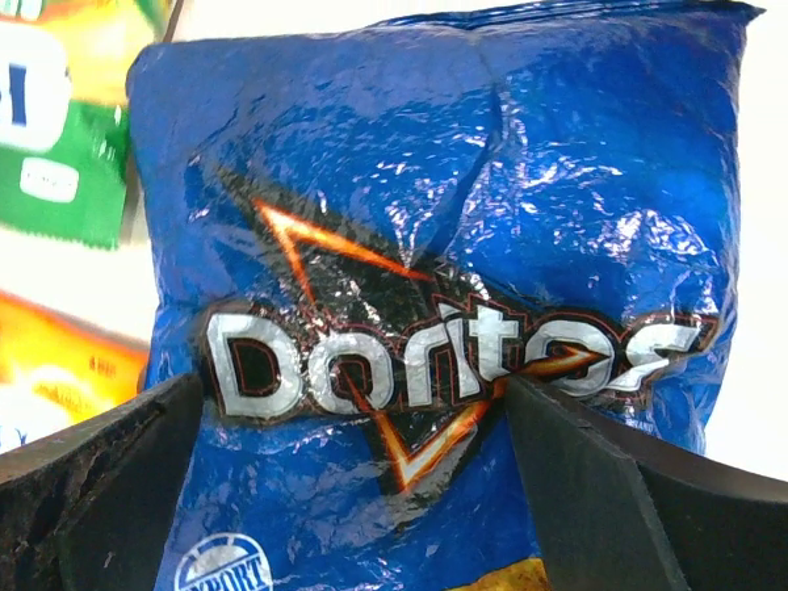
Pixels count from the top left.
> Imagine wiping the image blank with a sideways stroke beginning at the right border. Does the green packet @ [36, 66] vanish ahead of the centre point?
no
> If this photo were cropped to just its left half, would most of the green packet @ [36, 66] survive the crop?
yes
